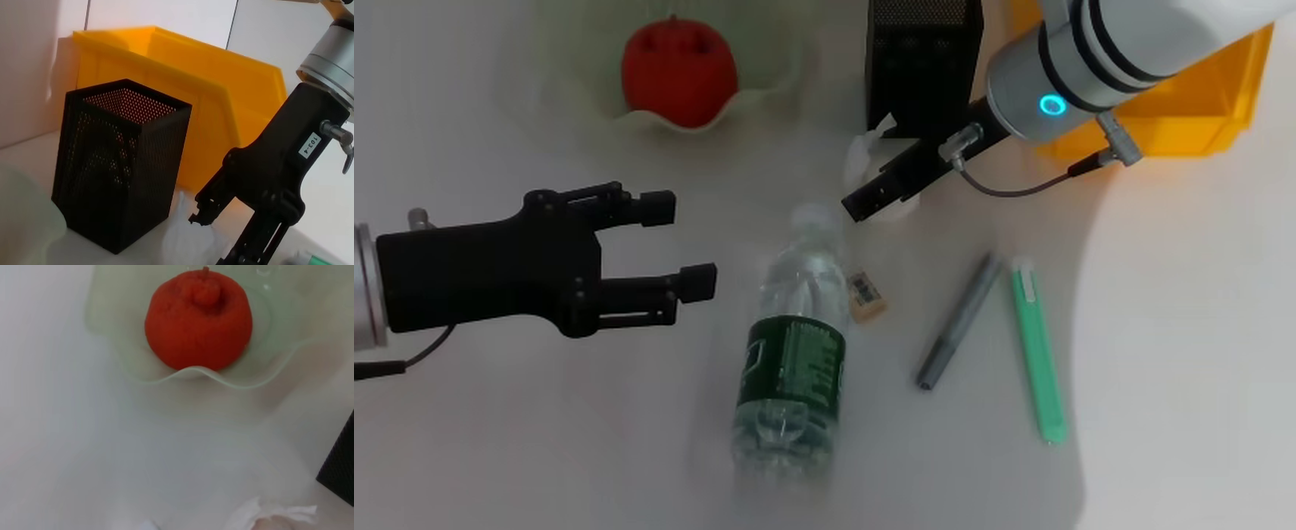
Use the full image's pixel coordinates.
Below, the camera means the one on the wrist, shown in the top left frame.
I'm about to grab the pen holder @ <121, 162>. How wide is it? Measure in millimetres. approx. 98 mm
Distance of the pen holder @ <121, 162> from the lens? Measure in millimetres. approx. 356 mm
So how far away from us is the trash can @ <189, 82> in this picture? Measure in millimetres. approx. 452 mm
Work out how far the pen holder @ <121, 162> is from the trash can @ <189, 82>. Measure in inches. approx. 4.7 in
